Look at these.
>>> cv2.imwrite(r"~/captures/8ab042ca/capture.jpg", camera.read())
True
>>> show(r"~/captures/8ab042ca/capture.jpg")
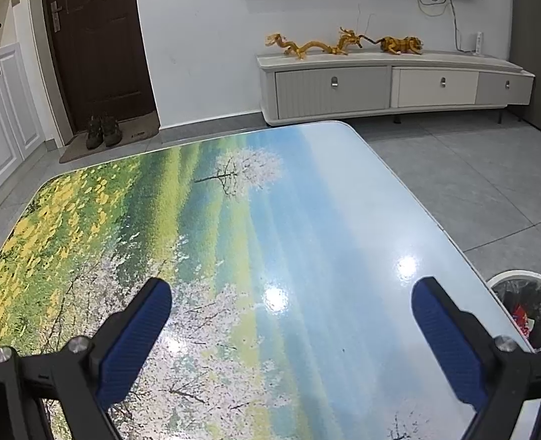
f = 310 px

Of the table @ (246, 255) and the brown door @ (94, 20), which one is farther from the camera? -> the brown door
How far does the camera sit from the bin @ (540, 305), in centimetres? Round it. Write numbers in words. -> thirty-nine centimetres
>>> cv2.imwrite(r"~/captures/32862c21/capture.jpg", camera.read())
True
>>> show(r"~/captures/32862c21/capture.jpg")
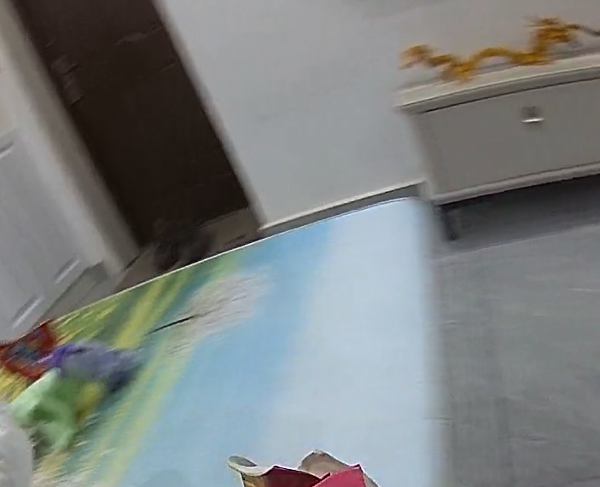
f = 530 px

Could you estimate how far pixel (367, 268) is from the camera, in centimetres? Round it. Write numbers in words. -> forty-one centimetres
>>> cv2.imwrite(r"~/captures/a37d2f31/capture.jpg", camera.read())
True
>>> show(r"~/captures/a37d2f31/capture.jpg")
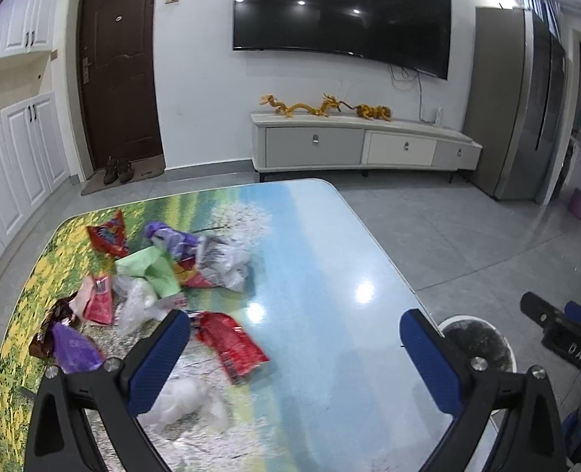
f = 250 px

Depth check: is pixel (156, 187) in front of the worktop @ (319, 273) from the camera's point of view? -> no
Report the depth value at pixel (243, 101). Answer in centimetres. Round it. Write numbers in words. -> one hundred thirty-seven centimetres
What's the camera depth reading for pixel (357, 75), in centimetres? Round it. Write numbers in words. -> one hundred thirty-eight centimetres
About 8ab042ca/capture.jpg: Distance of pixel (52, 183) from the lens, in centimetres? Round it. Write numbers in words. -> forty-seven centimetres
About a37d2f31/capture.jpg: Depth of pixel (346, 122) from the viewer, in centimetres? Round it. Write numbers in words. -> one hundred thirty-one centimetres
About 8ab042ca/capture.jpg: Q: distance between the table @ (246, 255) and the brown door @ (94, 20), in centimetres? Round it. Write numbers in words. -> two hundred thirty-seven centimetres
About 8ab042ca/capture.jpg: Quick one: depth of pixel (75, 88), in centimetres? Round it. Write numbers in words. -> one hundred ninety-two centimetres
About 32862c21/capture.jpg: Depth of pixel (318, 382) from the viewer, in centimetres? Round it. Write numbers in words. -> thirty centimetres
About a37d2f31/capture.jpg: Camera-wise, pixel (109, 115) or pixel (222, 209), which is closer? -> pixel (222, 209)
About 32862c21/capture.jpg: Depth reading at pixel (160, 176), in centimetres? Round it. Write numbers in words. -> two hundred fifty-eight centimetres
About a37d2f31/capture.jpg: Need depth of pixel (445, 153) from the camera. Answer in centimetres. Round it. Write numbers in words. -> one hundred fifty-four centimetres
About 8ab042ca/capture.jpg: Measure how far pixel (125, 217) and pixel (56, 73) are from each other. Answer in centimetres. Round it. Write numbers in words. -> two hundred thirty-seven centimetres
